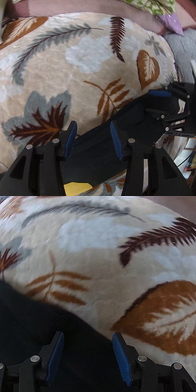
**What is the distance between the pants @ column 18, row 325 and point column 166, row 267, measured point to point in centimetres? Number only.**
22.1

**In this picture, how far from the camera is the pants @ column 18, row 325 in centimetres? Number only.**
13.7

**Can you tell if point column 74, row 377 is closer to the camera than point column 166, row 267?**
Yes

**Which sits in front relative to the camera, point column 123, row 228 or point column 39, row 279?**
point column 39, row 279

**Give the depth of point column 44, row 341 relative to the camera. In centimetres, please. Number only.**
13.1

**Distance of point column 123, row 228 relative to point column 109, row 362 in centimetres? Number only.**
19.8

